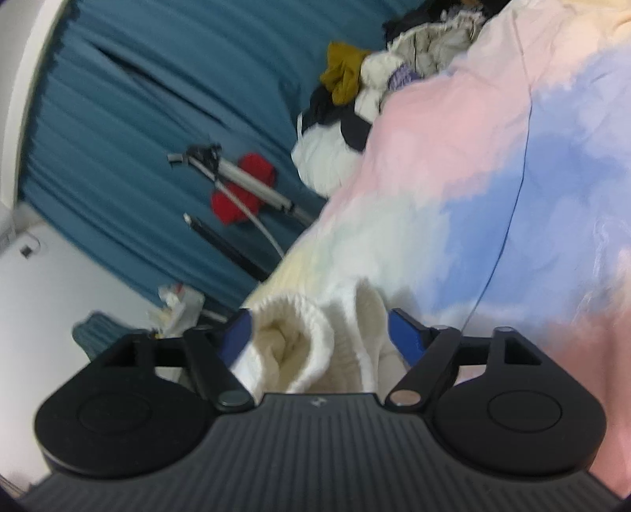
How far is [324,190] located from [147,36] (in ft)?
4.295

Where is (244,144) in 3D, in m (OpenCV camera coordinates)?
(-0.410, -0.540, 1.445)

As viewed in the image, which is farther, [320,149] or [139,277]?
[139,277]

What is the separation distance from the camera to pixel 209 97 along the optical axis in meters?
1.297

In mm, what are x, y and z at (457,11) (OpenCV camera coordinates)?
(617, -1081, 914)

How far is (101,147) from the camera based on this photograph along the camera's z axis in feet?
4.481

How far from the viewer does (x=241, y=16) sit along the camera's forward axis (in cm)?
106.7

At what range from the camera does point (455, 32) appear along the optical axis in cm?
72.4

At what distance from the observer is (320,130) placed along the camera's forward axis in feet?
3.789

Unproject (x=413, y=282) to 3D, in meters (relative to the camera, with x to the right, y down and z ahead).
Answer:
(0.092, 0.036, 0.286)

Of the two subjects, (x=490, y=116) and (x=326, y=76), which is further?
(x=326, y=76)

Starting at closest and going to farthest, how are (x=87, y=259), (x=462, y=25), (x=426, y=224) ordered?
(x=426, y=224), (x=462, y=25), (x=87, y=259)

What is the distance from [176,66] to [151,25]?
31.6 centimetres

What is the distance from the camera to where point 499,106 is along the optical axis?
0.271 m

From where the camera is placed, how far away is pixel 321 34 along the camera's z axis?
1.145m

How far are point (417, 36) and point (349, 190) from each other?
0.721 metres

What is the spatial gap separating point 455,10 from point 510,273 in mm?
1419

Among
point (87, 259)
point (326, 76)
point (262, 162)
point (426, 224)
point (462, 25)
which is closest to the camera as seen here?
point (426, 224)

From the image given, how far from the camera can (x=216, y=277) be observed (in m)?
1.909

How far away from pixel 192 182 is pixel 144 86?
648mm

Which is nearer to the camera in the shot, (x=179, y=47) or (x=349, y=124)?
(x=349, y=124)

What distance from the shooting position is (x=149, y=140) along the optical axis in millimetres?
1393

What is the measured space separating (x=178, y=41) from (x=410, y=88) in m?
1.349
